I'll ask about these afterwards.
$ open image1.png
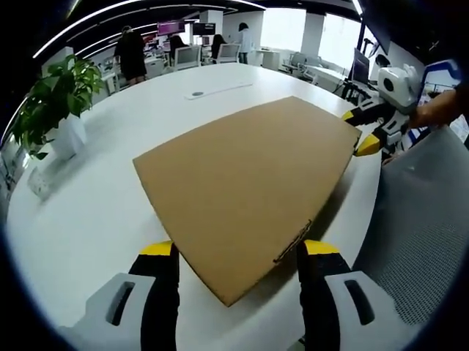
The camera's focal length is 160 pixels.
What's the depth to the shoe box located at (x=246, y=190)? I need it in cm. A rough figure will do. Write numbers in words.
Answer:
Eleven centimetres
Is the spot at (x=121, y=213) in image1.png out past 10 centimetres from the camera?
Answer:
Yes
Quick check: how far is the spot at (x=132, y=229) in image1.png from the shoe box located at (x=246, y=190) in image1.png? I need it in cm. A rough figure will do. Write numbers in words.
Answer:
Eighteen centimetres
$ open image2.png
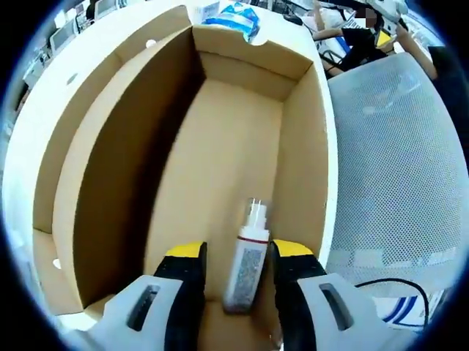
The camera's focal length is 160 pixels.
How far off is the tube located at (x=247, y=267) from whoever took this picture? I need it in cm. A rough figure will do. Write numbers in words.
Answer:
Twelve centimetres
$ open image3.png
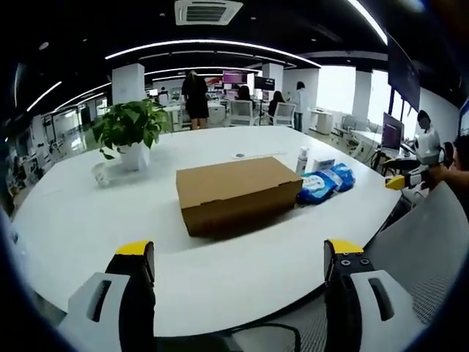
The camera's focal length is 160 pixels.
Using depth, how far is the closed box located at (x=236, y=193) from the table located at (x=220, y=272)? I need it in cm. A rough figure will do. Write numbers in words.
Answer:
Sixteen centimetres
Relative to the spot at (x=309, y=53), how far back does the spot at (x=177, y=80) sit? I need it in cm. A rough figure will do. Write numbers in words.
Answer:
One hundred eighty-nine centimetres
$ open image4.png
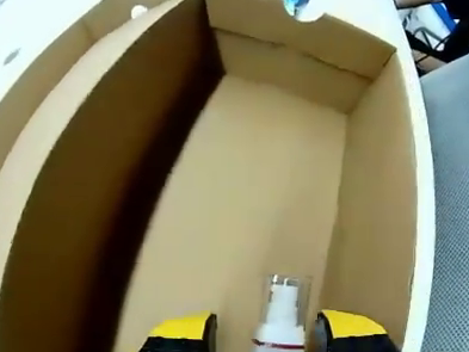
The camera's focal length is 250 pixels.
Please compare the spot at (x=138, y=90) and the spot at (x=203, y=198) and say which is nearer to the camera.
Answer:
The spot at (x=138, y=90)
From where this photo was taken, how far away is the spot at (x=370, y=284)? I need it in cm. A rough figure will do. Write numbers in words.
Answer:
Ten centimetres
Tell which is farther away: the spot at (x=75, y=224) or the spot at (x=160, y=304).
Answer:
The spot at (x=160, y=304)
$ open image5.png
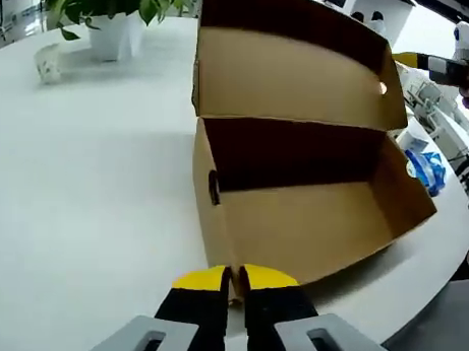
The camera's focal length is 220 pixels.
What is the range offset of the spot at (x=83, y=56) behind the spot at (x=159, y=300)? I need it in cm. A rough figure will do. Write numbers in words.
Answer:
Twenty-five centimetres
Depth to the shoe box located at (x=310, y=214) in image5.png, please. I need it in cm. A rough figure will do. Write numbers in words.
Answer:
Twenty-five centimetres
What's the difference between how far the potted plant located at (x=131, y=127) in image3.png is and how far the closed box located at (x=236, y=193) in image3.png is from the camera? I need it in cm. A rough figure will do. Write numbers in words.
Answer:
Twelve centimetres
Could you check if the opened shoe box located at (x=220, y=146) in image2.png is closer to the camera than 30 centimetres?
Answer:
Yes
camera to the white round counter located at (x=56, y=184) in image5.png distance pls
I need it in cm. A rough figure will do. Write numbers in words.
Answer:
Twenty-one centimetres
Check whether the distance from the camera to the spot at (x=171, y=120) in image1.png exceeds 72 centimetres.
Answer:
No
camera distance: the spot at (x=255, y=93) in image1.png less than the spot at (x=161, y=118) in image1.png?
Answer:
No
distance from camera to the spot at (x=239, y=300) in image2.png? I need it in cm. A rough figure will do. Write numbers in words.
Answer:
Eleven centimetres
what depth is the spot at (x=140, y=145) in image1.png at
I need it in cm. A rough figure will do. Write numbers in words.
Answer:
Twenty-nine centimetres
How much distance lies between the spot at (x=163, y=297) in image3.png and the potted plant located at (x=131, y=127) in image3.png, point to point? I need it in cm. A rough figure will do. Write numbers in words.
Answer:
Fifty-three centimetres
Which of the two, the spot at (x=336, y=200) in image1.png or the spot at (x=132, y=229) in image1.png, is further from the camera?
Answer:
The spot at (x=336, y=200) in image1.png
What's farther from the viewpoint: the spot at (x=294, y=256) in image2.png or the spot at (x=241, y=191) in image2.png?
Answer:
The spot at (x=241, y=191) in image2.png
